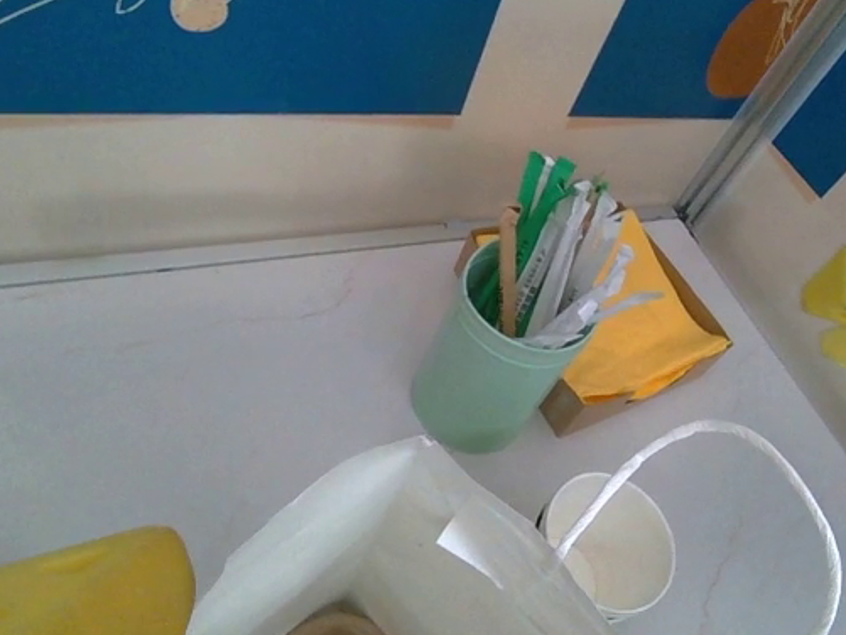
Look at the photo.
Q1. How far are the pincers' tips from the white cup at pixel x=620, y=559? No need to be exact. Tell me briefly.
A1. Approximately 397 millimetres.

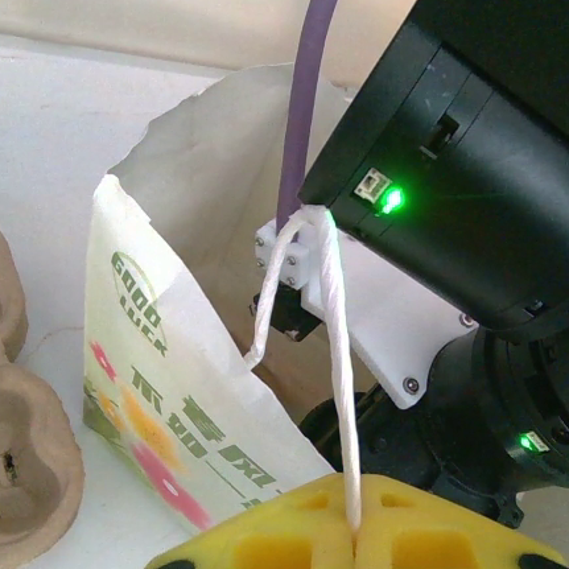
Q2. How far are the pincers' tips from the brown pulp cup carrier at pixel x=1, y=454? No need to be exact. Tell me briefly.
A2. Approximately 288 millimetres.

